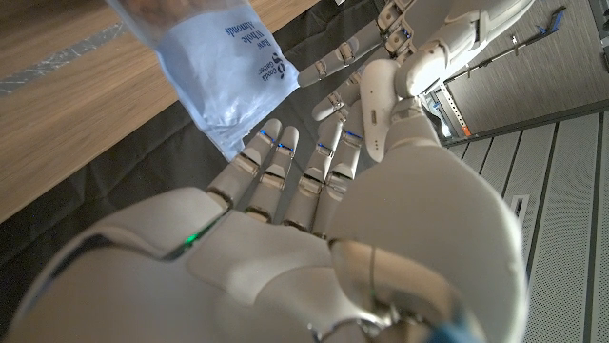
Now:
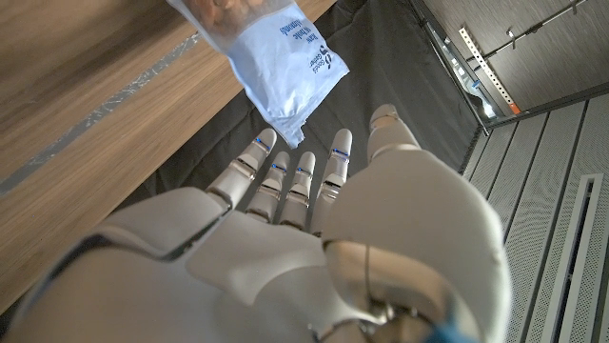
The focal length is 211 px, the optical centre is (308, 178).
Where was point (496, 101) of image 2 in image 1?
[452, 122]
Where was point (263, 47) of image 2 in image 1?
[201, 46]
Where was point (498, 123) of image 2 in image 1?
[452, 142]
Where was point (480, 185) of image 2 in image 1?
hidden
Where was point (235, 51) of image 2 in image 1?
[166, 46]
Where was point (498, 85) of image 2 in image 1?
[454, 108]
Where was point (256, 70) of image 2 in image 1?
[191, 71]
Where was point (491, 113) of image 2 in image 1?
[447, 133]
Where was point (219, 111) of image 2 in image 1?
[173, 104]
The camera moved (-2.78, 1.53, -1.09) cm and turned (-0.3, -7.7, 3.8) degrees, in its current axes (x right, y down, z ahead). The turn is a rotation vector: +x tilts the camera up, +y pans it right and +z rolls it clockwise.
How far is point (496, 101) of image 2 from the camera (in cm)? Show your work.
Same point in image 1: (452, 122)
Lens distortion: small
With the camera's turn undone = (452, 122) rotated by (0.3, 7.7, -3.8) degrees = (494, 103)
Disparity in x = 494 - 496 = -2 px, too small to triangulate
Depth by eye ≈ 201.1 cm
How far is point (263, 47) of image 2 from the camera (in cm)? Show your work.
Same point in image 1: (201, 46)
Lens distortion: small, but non-square pixels can throw off triangulation
Depth by eye ≈ 18.9 cm
